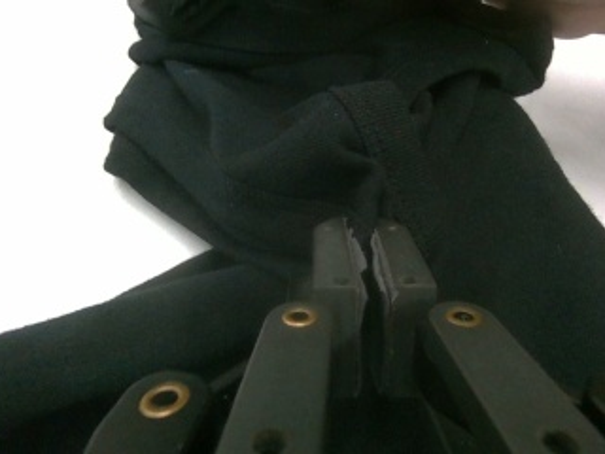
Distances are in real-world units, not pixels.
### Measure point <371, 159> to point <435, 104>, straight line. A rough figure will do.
Approximately 6 cm

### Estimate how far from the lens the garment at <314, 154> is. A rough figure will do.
Approximately 11 cm

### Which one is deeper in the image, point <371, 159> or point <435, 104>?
Point <435, 104>

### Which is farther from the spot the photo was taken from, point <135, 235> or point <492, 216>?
Point <135, 235>

